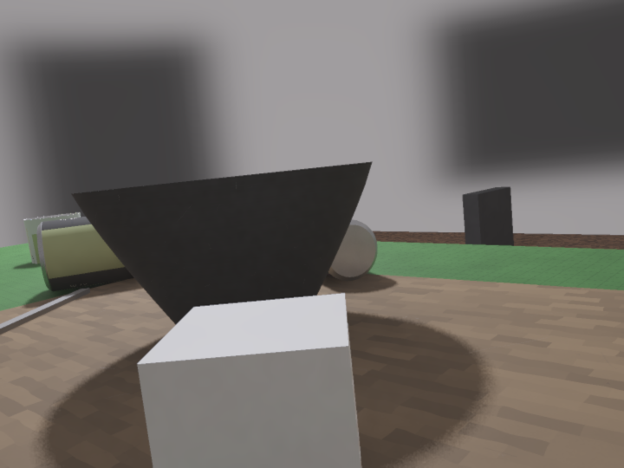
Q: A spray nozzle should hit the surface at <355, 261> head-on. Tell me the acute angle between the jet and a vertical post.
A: 90°
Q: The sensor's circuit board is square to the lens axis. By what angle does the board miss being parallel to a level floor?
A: 83°
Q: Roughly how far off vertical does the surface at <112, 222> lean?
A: 27°
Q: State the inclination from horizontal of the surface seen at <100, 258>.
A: 81°
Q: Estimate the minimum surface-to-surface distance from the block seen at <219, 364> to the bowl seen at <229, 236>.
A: 3.2 inches
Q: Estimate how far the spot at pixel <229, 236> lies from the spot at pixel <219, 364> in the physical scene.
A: 5.5 inches
